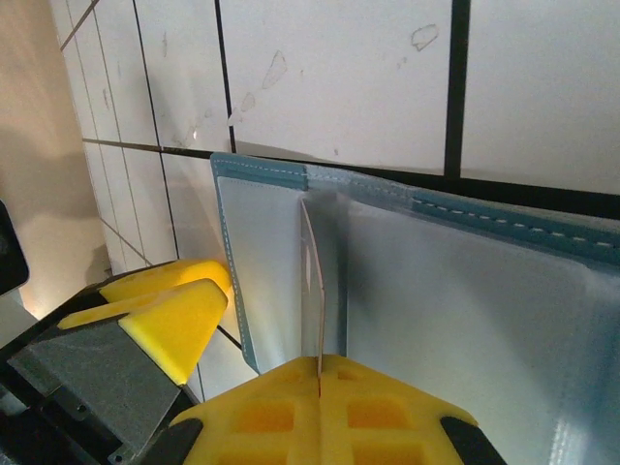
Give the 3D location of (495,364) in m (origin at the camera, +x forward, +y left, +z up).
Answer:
(0.079, -0.038, -0.027)

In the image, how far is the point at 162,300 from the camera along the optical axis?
0.492 ft

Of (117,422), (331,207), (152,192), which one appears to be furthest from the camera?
(152,192)

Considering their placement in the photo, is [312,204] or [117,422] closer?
[312,204]

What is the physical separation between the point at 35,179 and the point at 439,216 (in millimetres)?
595

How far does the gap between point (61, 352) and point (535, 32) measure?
16.1 cm

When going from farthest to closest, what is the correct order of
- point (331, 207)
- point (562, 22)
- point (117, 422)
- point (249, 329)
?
point (249, 329)
point (117, 422)
point (331, 207)
point (562, 22)

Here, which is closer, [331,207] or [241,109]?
[331,207]

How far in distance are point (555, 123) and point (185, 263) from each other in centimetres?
17.3

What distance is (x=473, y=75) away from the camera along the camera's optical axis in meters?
0.072

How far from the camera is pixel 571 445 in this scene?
7.0 cm

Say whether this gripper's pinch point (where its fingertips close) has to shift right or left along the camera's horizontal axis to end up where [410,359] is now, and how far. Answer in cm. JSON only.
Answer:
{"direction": "right", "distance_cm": 2.4}

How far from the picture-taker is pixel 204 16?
14.8cm

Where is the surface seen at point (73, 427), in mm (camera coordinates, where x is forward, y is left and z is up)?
(151, 95, -76)

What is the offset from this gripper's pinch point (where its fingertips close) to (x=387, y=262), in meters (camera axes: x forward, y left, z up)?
(0.004, -0.018, 0.028)

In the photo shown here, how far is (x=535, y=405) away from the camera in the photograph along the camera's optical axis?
0.242 ft

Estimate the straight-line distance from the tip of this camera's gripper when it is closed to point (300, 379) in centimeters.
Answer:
1.6

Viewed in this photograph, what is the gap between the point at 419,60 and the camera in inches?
3.13

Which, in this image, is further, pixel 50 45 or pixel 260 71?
pixel 50 45

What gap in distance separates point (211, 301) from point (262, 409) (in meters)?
0.097

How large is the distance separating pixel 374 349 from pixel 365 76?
2.90 inches

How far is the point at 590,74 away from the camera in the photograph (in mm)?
58

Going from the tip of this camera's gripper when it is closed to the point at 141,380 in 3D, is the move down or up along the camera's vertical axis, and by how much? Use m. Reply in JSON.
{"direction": "down", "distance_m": 0.019}

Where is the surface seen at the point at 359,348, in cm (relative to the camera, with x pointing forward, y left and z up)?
(11.6, -1.5, -3.4)

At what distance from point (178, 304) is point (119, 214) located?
0.276 metres

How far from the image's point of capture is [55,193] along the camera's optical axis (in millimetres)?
532

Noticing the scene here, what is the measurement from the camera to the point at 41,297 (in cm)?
55.0
